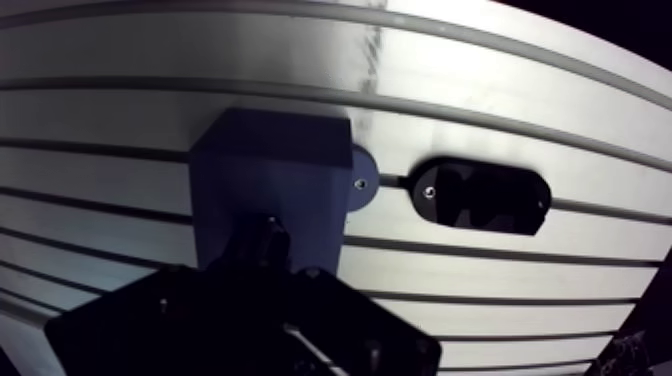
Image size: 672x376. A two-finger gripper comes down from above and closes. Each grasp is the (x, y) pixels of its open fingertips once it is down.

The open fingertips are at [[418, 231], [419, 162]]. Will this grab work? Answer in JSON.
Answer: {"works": false, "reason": "slips"}

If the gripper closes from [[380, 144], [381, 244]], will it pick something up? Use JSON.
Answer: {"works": false, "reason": "misses"}

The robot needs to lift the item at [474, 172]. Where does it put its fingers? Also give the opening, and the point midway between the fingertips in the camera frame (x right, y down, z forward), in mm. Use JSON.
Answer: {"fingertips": [[486, 140], [486, 241]], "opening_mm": 77, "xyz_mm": [101, -3, 236]}

